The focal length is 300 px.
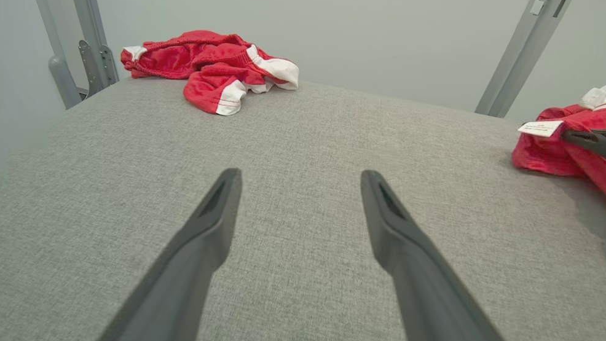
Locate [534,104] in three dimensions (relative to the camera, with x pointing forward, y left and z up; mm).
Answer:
(678, -517, 147)

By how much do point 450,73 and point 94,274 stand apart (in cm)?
72.0

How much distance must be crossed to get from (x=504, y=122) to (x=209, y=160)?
38.0cm

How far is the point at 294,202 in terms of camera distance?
0.234m

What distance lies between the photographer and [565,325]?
18.4 centimetres

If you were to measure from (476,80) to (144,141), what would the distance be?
2.223 ft

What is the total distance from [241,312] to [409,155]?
8.27 inches

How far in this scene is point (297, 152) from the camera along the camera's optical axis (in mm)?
282

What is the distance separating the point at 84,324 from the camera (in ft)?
0.512

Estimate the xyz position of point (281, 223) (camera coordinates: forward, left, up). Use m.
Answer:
(0.218, 0.016, -0.038)

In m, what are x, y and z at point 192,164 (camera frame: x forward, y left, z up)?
(0.255, 0.096, 0.005)

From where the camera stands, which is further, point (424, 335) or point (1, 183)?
point (1, 183)

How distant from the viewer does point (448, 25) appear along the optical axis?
609 mm

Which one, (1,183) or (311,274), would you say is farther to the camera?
(1,183)

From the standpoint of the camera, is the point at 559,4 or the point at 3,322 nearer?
the point at 3,322

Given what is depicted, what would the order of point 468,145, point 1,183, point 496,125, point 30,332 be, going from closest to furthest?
point 30,332 < point 1,183 < point 468,145 < point 496,125

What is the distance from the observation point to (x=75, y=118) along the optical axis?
0.307 m

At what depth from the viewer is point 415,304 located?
68 mm

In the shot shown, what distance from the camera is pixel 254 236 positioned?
208 millimetres

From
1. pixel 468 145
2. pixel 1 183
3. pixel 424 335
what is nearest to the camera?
pixel 424 335

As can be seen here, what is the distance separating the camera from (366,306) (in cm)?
18.1

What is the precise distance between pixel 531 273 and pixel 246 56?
33.6cm

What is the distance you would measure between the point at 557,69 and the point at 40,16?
1.102 meters
